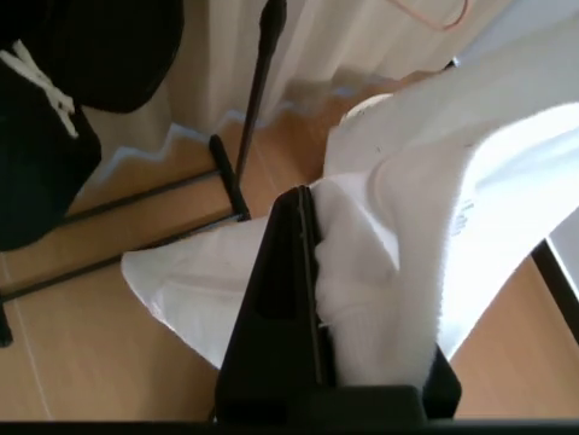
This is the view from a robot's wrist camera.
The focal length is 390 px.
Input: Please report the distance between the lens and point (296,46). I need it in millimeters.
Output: 1109 millimeters
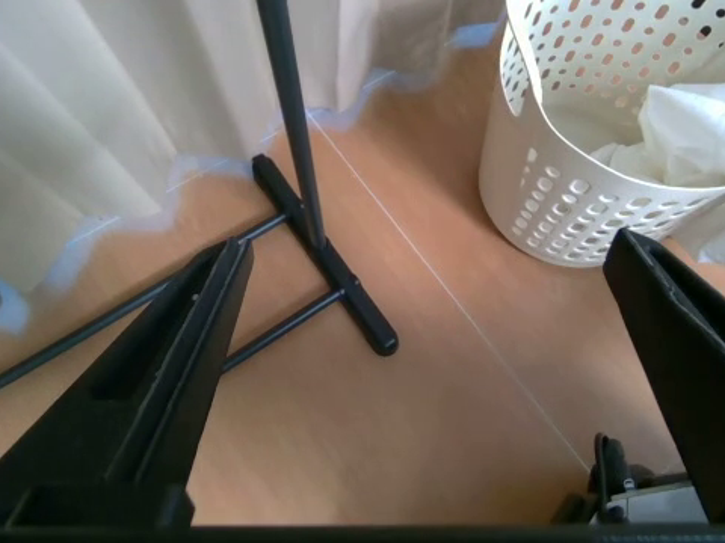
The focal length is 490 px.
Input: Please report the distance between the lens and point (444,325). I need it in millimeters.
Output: 816 millimeters
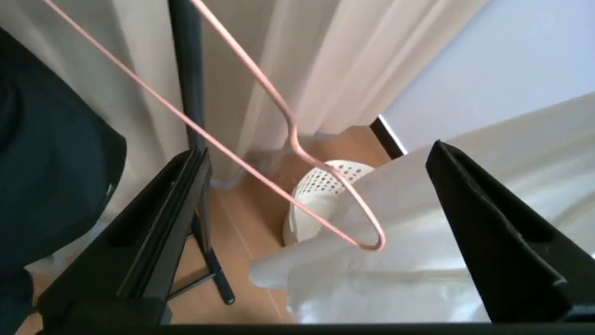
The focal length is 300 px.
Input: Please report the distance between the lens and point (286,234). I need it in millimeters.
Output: 1153 millimeters
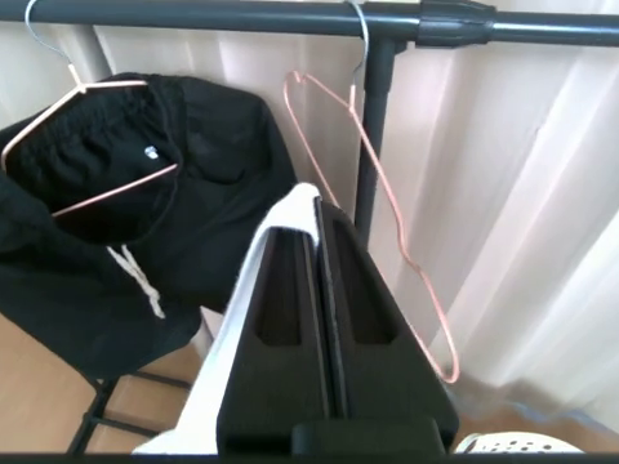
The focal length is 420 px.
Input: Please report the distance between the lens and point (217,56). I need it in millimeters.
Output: 599 millimeters
